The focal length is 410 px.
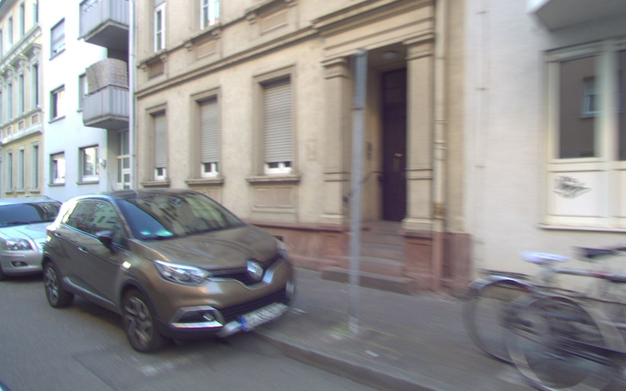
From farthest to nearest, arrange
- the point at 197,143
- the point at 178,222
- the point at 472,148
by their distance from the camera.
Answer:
1. the point at 197,143
2. the point at 178,222
3. the point at 472,148

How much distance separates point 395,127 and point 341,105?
1224 mm

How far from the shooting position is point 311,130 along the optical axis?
296 inches

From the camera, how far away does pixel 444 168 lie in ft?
18.6

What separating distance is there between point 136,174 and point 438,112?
387 inches

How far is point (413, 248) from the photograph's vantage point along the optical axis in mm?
5952

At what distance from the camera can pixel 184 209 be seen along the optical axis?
6.07 m

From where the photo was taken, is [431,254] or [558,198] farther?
[431,254]

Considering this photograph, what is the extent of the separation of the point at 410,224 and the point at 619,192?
2987mm

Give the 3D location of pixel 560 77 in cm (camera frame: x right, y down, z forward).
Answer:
(300, -139, 484)

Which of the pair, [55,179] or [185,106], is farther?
[55,179]

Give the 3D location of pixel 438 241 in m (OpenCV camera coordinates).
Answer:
(1.75, 0.62, 5.65)

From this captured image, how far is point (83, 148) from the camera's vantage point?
52.1 feet

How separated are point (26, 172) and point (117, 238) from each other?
815 inches

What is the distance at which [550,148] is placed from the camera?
193 inches

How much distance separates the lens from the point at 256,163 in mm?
8632

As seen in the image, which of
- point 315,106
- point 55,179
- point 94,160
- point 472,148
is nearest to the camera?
point 472,148

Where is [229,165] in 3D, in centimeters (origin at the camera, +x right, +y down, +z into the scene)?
(-186, -65, 923)

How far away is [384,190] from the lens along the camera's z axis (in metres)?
7.74

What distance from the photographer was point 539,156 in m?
4.89

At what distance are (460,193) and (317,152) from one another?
2785mm

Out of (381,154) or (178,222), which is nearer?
(178,222)

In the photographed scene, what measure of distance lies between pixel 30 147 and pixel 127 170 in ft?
34.5
